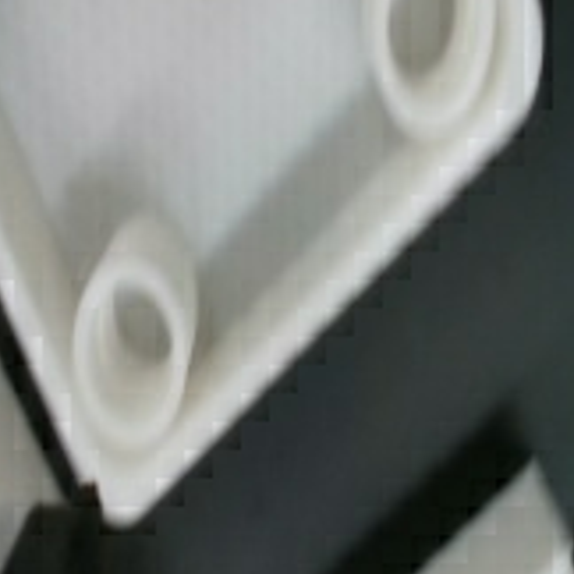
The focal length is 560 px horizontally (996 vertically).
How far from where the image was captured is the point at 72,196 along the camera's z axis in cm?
18.8

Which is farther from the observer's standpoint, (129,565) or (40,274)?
(129,565)

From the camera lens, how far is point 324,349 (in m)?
0.200

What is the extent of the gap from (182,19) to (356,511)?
118 millimetres

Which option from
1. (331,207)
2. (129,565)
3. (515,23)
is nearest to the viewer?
(515,23)

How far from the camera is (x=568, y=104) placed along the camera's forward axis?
7.27 inches

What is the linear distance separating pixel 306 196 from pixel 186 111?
43 millimetres

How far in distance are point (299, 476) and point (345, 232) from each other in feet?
0.185

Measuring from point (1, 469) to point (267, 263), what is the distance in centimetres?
9.4

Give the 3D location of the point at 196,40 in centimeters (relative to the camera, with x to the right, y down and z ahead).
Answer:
(-2.9, -4.4, 17.8)

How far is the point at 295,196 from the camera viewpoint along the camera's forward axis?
18.8 centimetres

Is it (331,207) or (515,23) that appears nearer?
(515,23)

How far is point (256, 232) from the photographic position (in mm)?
190

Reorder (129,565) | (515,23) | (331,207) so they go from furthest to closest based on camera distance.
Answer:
(129,565) → (331,207) → (515,23)

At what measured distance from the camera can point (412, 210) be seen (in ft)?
0.607

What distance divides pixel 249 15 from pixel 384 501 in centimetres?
11.2

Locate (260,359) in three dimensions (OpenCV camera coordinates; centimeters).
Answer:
(-0.9, 1.4, 19.9)

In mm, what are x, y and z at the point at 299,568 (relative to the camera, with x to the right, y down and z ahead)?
(5, 61, 218)

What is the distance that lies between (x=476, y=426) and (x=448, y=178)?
59 millimetres

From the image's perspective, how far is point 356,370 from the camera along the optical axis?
202 mm

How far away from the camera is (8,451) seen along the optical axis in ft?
0.625

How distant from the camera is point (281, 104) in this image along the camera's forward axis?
7.15 inches
